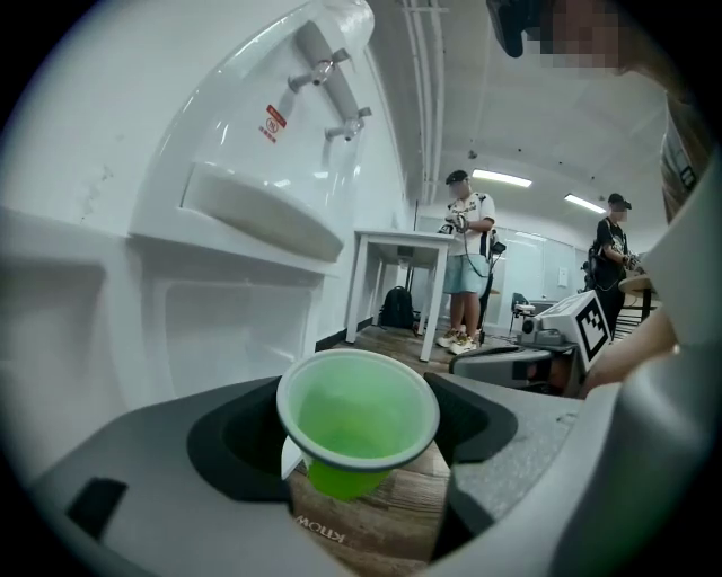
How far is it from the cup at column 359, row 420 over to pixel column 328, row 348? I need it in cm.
89.8
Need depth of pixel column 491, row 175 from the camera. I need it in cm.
247.1
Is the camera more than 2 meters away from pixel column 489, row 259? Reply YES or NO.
NO
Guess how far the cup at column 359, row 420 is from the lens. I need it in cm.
10.8
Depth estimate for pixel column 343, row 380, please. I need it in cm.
10.9
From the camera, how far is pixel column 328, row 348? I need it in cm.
95.3
